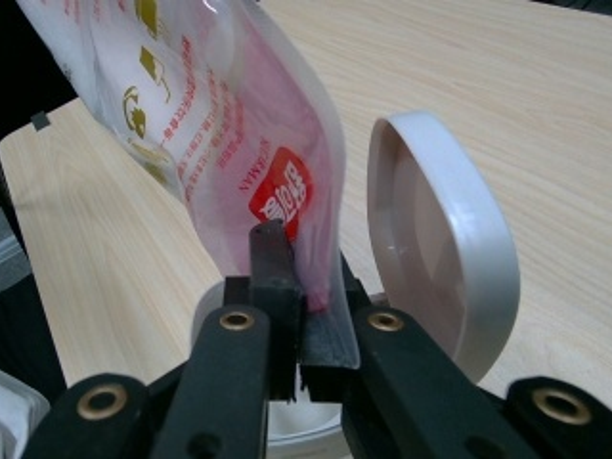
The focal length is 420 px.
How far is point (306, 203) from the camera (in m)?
0.09
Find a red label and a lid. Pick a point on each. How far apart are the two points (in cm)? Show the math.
Red label: at (282, 197), depth ≈ 10.7 cm
Lid: at (461, 251), depth ≈ 8.8 cm
Gap across the image ≈ 3.9 cm
Depth gap = 10.7 − 8.8 = 1.9 cm
Distance = √(gap across the image² + depth gap²) = √(3.9² + 1.9²) = 4.3 cm
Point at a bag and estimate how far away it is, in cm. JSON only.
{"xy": [192, 77], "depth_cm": 12.1}
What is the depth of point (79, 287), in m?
0.35
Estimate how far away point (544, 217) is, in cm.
28.7
